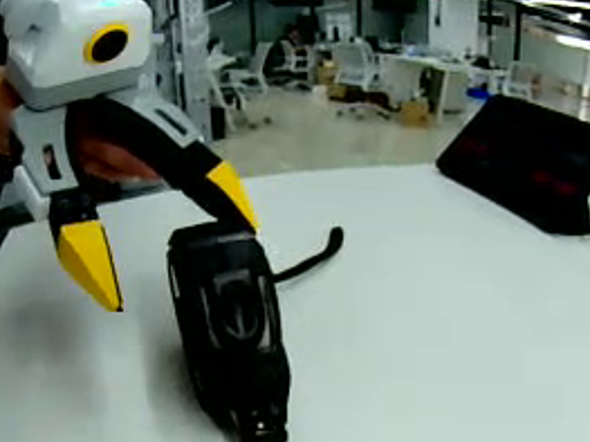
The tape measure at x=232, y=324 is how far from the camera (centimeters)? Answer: That's 20.1 cm.
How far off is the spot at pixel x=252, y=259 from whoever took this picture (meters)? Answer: It's about 0.215 m away.
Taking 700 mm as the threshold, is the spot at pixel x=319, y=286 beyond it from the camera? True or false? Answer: false
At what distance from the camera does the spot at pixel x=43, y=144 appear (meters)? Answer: That's 0.238 m.
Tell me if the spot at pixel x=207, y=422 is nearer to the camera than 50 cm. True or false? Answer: true
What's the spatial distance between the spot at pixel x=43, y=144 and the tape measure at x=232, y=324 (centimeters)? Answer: Best guess: 14.9 cm.
